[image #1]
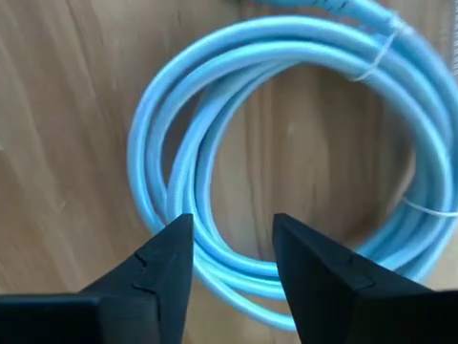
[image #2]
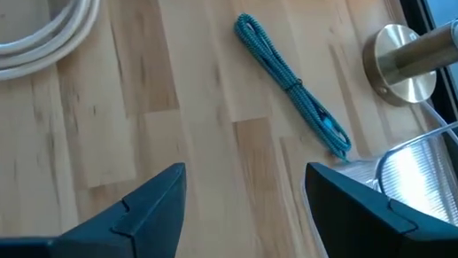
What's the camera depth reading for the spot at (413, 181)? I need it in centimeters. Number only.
32.4
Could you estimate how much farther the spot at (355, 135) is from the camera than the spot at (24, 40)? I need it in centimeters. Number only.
11.5
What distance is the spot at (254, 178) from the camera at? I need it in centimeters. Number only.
26.0
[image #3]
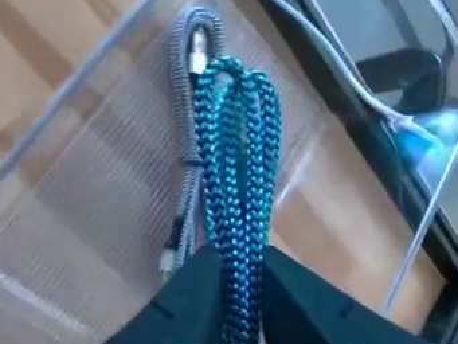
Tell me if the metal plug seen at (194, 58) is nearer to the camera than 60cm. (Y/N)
Y
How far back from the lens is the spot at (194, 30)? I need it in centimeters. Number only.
25.2
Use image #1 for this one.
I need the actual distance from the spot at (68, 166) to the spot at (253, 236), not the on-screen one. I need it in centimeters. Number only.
10.0
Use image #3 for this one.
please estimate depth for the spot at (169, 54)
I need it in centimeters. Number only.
24.9
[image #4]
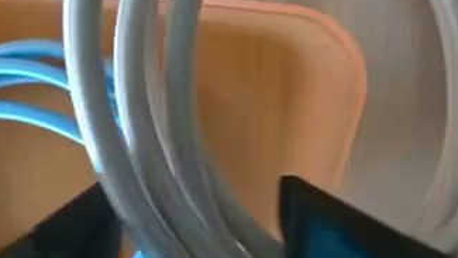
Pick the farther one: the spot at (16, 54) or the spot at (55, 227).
spot at (16, 54)
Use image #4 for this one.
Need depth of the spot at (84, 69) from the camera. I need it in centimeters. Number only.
8.5
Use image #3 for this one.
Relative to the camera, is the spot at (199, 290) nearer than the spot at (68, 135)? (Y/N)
Y
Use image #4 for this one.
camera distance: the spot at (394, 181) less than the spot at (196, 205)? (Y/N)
N
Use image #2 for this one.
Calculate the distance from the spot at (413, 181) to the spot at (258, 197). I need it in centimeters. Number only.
19.3
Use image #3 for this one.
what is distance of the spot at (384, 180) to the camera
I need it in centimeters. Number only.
36.1
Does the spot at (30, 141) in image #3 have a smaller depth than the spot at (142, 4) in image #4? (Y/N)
N
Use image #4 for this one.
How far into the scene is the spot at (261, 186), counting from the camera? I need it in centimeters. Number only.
18.9
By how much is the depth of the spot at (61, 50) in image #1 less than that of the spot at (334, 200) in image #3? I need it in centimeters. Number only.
21.5
